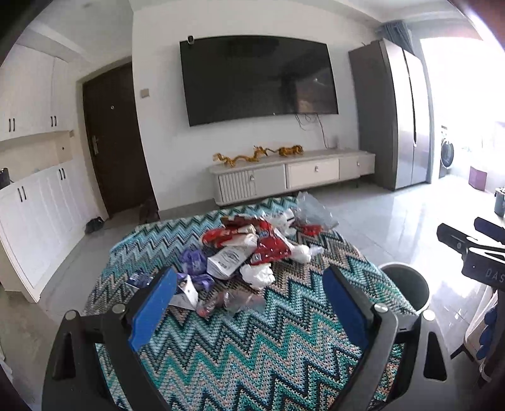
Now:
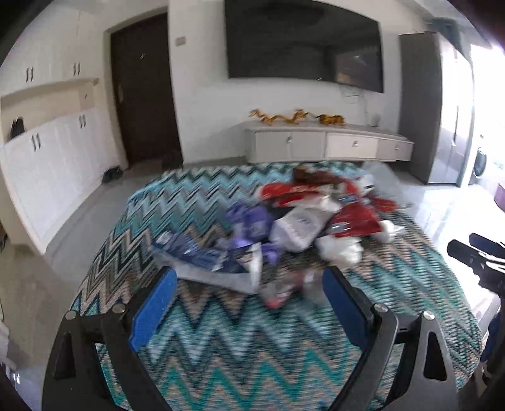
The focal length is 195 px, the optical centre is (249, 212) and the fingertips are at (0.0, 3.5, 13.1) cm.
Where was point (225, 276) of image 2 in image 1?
[175, 299]
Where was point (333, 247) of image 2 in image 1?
[250, 272]
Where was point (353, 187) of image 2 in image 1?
[268, 224]
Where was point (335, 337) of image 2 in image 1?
[248, 335]
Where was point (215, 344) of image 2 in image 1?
[168, 342]
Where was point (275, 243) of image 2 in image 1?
[210, 274]
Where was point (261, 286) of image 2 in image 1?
[197, 304]
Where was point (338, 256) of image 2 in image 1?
[254, 278]
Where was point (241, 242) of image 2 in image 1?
[182, 275]
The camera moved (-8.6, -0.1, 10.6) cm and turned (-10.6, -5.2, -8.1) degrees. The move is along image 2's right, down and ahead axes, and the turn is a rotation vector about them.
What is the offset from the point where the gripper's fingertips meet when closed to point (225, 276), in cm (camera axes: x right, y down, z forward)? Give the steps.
Same point in image 1: (175, 299)
Lens distortion: too large to triangulate
Depth by eye ≈ 19.3 cm
Right of the camera ≈ -2.5 cm
Down from the camera ≈ 6.6 cm
From the fingertips = (right, down, depth) − fingertips = (-2.5, 6.6, 19.3) − (0.0, 3.5, 13.1) = (-2.5, 3.1, 6.2) cm
Between the fingers? no
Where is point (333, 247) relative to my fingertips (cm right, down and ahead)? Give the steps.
Same point in image 1: (250, 272)
Lens distortion: too large to triangulate
Depth by eye ≈ 22.6 cm
Right of the camera ≈ 10.5 cm
Down from the camera ≈ 4.4 cm
From the fingertips = (right, down, depth) − fingertips = (10.5, 4.4, 22.6) − (0.0, 3.5, 13.1) = (10.5, 0.9, 9.5) cm
Between the fingers? no
